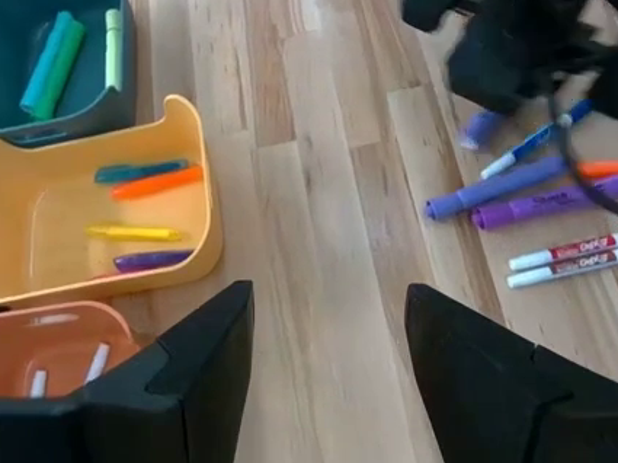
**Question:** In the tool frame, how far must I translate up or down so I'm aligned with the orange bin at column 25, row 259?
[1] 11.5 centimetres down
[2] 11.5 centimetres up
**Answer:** [1] 11.5 centimetres down

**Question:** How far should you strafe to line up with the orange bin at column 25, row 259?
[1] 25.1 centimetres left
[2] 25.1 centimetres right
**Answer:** [1] 25.1 centimetres left

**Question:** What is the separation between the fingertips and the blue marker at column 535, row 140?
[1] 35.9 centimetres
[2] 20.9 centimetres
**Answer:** [1] 35.9 centimetres

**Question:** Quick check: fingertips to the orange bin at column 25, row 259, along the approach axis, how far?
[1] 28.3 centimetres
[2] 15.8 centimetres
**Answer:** [1] 28.3 centimetres

